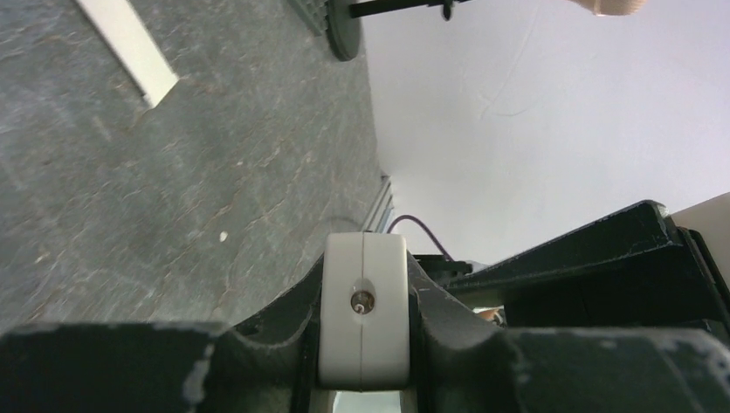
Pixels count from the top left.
Depth reading at the point at (499, 81)? Answer: About 25.7 in.
What's the camera's distance to the point at (158, 306)? Answer: About 7.8 in.
Estimate the distance that separates the point at (451, 313) and the point at (499, 81). Answer: About 25.8 in.
What's the length of the vector from the point at (423, 77) to the point at (158, 306)? Answer: About 23.5 in.
in the picture how much farther away the point at (75, 131) is than the point at (451, 313) Answer: About 3.0 in.
